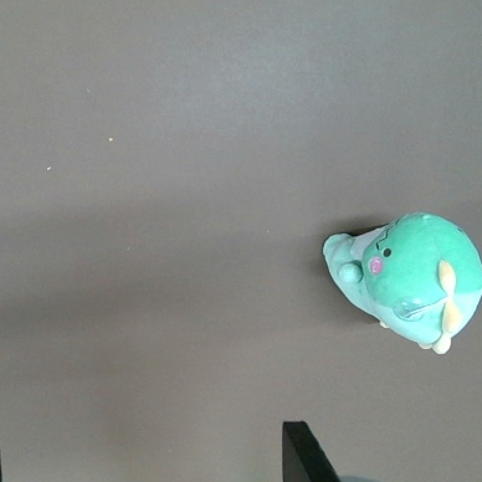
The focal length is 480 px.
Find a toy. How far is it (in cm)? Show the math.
Position in the image: (411, 272)
Edge pixels: (363, 234), (472, 314)
Size in pixels = √((472 − 363)² + (314 − 234)²) = 135 px
Actual size ≈ 13.0 cm
Depth = focal length × actual size / size in pixels = 480 × 13.0 / 135 = 46.2 cm
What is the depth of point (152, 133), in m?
0.564
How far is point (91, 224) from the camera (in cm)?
59.5
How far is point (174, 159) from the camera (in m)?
0.571
